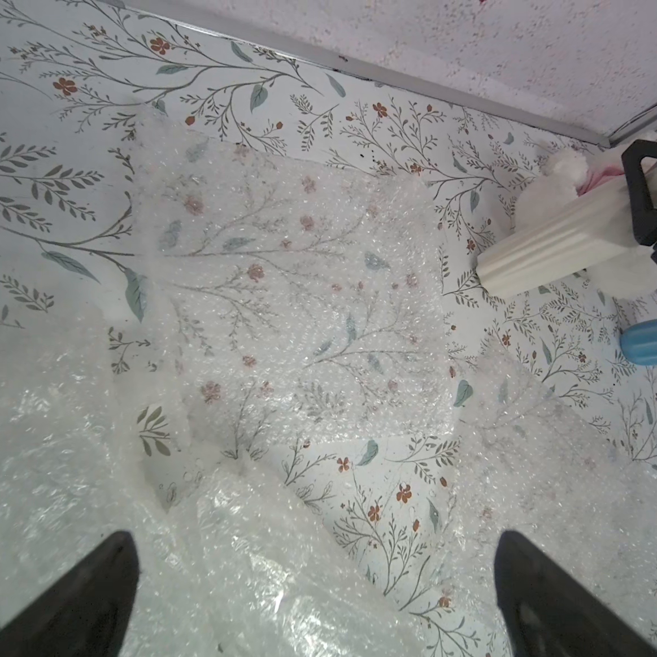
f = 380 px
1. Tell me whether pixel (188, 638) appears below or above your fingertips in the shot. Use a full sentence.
Pixel (188, 638) appears below the fingertips in the shot.
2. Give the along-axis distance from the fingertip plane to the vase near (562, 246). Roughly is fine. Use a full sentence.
Along the gripper's pointing direction, the vase near (562, 246) lies ahead of the fingertips by 29 centimetres.
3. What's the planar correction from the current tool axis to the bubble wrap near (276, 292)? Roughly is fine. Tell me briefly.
It's 4 centimetres to the left and 3 centimetres down.
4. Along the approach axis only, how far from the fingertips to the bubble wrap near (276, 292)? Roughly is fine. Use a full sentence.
The approach-axis offset between the TCP and the bubble wrap near (276, 292) is 25 centimetres.
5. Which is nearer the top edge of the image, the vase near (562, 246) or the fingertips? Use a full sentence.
The vase near (562, 246) is closer to the top edge than the fingertips.
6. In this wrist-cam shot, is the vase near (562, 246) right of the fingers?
Yes.
